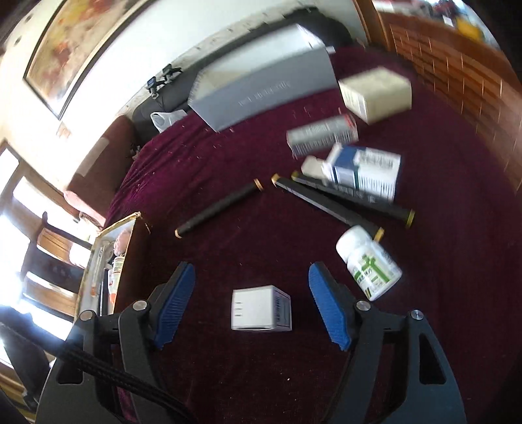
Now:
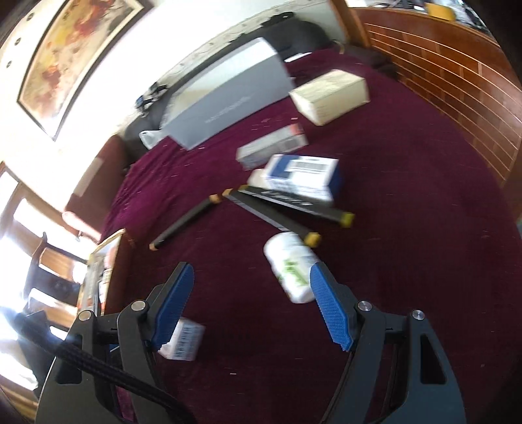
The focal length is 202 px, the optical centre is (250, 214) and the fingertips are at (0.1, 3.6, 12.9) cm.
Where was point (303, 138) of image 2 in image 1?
[355, 132]
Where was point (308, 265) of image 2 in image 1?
[386, 261]
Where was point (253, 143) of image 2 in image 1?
[302, 129]
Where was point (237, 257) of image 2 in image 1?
[291, 251]
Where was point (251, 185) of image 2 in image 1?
[304, 173]
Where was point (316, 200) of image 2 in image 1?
[379, 195]
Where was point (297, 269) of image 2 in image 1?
[376, 266]
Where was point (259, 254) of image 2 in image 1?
[320, 248]
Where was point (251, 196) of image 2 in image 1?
[304, 185]
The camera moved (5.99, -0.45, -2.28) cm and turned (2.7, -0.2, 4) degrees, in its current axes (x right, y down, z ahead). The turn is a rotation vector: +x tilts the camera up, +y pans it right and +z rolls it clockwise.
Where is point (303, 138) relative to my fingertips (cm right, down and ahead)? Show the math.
Match in image 1: (355, 132)
Lens distortion: too large to triangulate
Estimated depth: about 24.3 cm
Right of the camera: about 6.9 cm
Down from the camera: about -9.9 cm
Offset = (right, down, depth) - fingertips = (6.9, -9.9, 24.3) - (0.1, 3.6, 12.9) = (6.8, -13.5, 11.4) cm
Is that point where the fingertips would close? no
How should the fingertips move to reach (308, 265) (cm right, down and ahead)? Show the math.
Match in image 1: (386, 261)
Lens distortion: too large to triangulate
Estimated depth: about 14.2 cm
Right of the camera: about 4.3 cm
Down from the camera: about 3.7 cm
Offset = (right, down, depth) - fingertips = (4.3, 3.7, 14.2) - (0.1, 3.6, 12.9) = (4.2, 0.1, 1.3) cm
Is that point where the fingertips would close? maybe
